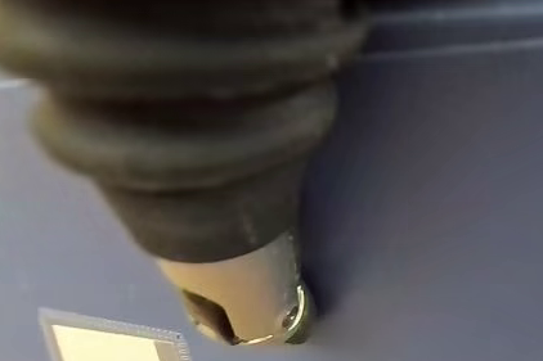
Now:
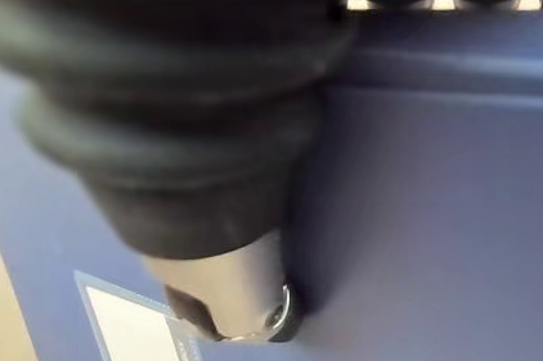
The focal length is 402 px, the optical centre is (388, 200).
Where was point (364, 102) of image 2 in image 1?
moved
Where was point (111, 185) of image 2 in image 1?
on the gripper
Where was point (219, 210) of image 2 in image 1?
on the gripper
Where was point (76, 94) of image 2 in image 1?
on the gripper
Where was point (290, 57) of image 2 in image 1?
on the gripper
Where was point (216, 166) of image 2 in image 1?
on the gripper
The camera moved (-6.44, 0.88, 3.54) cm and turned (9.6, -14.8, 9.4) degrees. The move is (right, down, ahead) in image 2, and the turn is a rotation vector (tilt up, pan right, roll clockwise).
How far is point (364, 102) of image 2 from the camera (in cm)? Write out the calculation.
In image 1: it moved, so can't triangulate
Depth: about 8.3 cm
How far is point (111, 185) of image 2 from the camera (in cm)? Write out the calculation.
In image 1: it moves with the camera, so can't triangulate
Depth: about 7.1 cm
